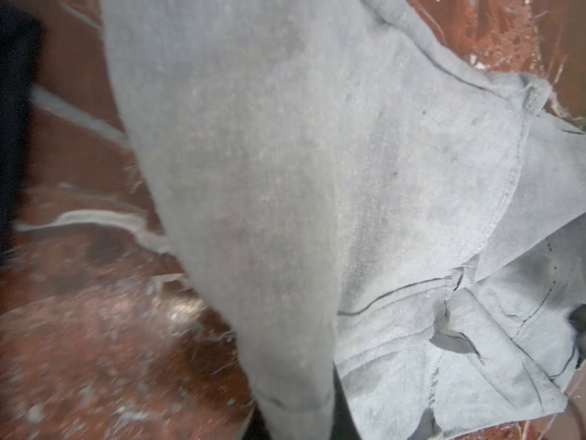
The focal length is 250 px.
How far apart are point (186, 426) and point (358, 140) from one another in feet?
0.568

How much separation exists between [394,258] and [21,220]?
0.530 feet

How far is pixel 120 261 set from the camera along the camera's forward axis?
122 mm

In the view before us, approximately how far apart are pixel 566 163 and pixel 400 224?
14.5cm

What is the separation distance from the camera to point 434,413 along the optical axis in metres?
0.166

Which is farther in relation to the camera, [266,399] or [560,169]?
[560,169]

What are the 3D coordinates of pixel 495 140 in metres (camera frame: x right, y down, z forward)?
(0.112, -0.041, 0.130)

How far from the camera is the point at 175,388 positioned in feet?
0.462

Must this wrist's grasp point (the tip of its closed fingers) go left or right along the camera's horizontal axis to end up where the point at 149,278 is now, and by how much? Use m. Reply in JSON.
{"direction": "left", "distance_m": 0.075}

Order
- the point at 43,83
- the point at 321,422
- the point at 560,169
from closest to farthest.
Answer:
the point at 321,422, the point at 43,83, the point at 560,169

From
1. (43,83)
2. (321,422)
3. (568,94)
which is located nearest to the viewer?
(321,422)

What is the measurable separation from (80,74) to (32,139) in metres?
0.031

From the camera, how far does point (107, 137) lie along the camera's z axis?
0.112 meters

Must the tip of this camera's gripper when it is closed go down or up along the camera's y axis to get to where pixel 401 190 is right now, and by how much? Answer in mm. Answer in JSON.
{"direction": "up", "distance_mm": 63}

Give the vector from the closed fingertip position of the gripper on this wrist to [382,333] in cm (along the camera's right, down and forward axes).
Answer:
(4.2, 0.4, 3.1)

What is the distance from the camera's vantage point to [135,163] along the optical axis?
11.6 cm

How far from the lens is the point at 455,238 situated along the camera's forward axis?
0.122m

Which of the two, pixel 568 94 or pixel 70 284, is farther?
pixel 568 94

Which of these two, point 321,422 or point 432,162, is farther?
point 432,162

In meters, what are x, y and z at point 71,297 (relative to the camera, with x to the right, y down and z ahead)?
(-0.101, 0.033, 0.119)

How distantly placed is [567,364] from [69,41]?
0.339m

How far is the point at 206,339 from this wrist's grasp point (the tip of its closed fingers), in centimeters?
7.1

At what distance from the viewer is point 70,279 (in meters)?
0.118

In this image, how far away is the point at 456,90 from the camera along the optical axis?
0.122 m

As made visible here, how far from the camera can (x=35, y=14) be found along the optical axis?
0.099m

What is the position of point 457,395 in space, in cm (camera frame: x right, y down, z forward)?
(11.6, 11.4, 16.6)

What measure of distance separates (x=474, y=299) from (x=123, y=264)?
20.1 centimetres
